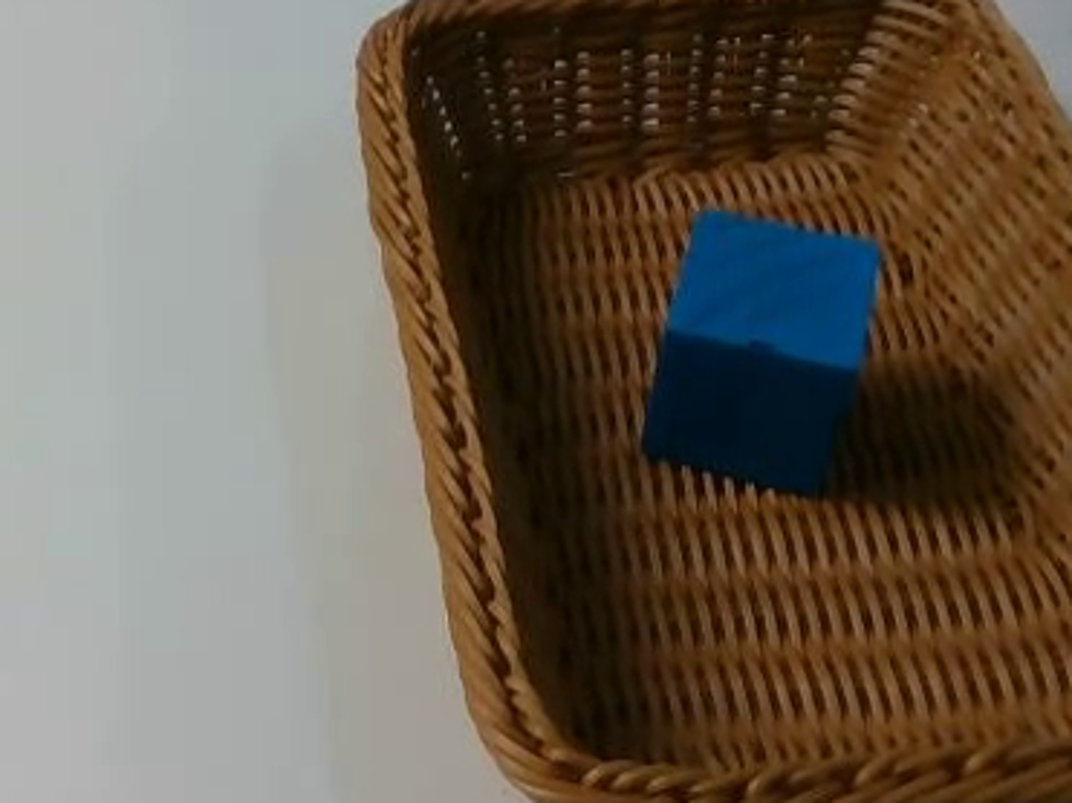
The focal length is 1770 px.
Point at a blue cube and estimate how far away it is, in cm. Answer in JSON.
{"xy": [775, 298], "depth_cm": 47.2}
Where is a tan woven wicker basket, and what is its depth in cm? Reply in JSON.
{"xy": [954, 642], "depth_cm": 46.5}
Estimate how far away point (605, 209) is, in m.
0.581
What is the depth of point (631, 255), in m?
0.566
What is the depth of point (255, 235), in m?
0.593
